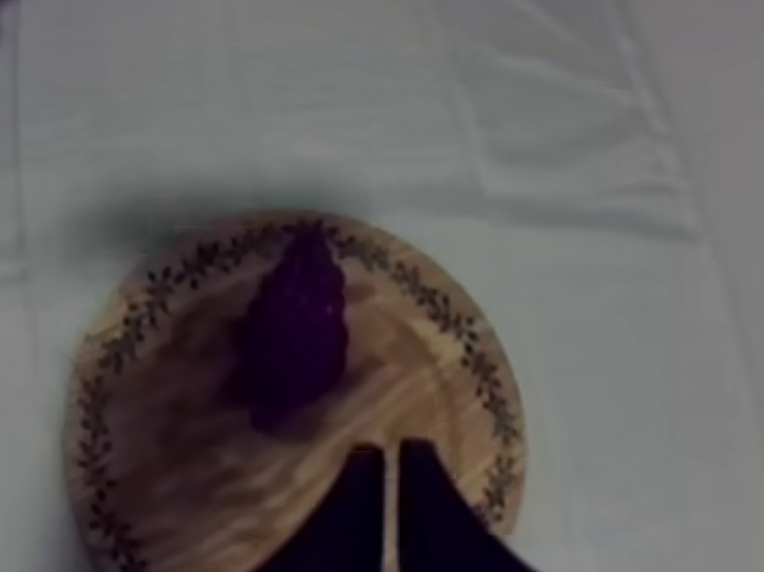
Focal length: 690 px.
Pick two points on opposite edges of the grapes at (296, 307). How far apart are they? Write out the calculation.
Physical size: about 12.8 cm
Opposite edges: (281, 425), (308, 226)
Apparent size = sqrt((308 - 281)^2 + (425 - 226)^2) = 201 px
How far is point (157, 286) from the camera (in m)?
0.414
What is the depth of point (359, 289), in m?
0.460
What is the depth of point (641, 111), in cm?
57.1
